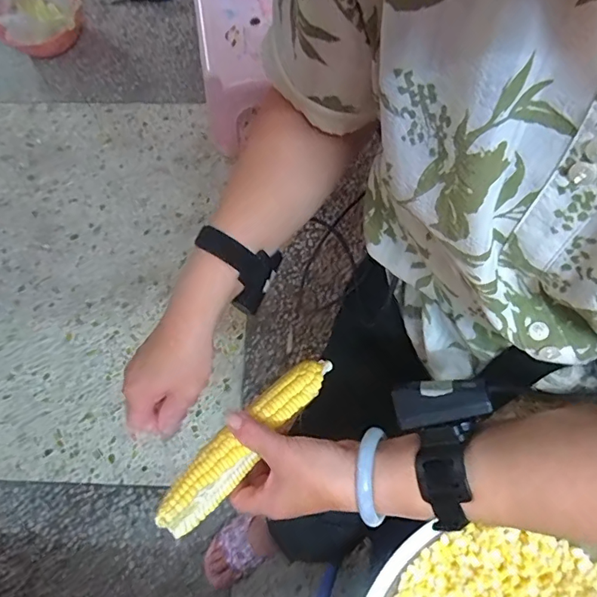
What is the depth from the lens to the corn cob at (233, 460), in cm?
41.5
